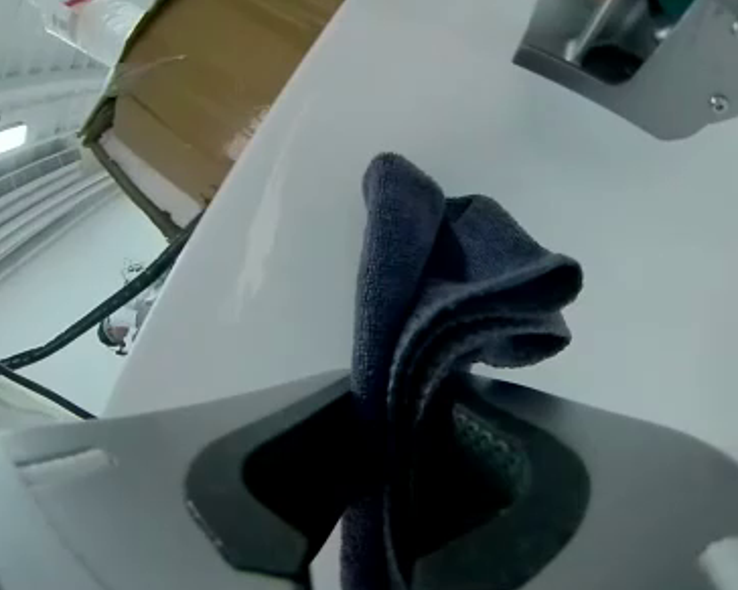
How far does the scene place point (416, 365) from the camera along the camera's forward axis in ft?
0.293

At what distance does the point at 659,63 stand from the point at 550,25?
0.037 metres

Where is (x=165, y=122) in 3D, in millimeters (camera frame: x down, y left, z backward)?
(-119, 156, -184)

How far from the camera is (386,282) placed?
0.092 metres

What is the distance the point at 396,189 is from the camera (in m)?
0.094

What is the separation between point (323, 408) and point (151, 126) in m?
0.241

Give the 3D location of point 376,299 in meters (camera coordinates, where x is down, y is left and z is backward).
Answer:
(0.001, -0.002, -0.092)

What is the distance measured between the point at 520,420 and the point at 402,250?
57mm

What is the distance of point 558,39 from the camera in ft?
0.196

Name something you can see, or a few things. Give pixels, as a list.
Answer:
- tub wall (663,295)
- folded dark blue-grey cloth (451,274)

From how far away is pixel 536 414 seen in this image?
70 millimetres

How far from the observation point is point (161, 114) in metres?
0.181

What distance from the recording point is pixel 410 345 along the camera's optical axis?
88mm

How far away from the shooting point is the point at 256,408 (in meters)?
0.082

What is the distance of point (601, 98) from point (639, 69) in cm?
1.5
